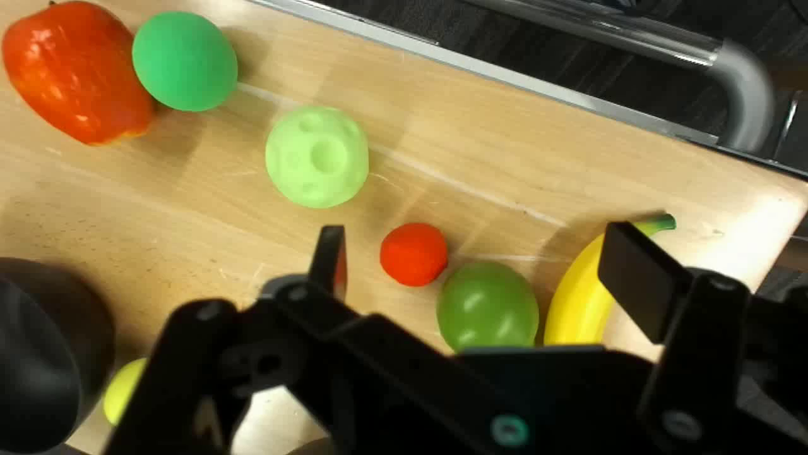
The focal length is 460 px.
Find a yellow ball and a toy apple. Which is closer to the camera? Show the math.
Yellow ball: at (113, 394), depth: about 36.9 cm
Toy apple: at (68, 43), depth: about 26.8 cm
Compare the depths: 26.8 < 36.9
Answer: toy apple
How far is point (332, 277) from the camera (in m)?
0.12
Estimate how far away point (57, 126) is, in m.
0.30
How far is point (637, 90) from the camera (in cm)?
105.0
